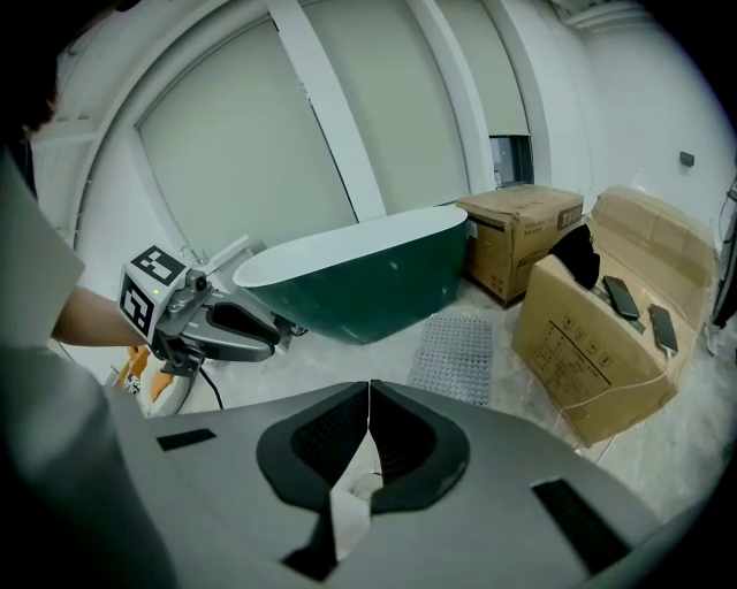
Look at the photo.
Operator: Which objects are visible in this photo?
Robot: The photo shows a bathtub, two boxes, two phones, a textured mat, and gripper devices.
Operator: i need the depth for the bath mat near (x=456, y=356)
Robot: Roughly 752 mm
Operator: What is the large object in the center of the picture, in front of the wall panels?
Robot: It is a freestanding bathtub with a dark green exterior and a white interior.
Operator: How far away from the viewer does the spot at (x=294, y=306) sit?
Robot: Roughly 700 mm
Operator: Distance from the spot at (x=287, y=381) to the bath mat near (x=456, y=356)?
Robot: Roughly 969 mm
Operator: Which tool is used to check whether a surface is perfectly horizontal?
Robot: A spirit level
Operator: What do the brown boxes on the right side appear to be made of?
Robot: They appear to be made of cardboard.
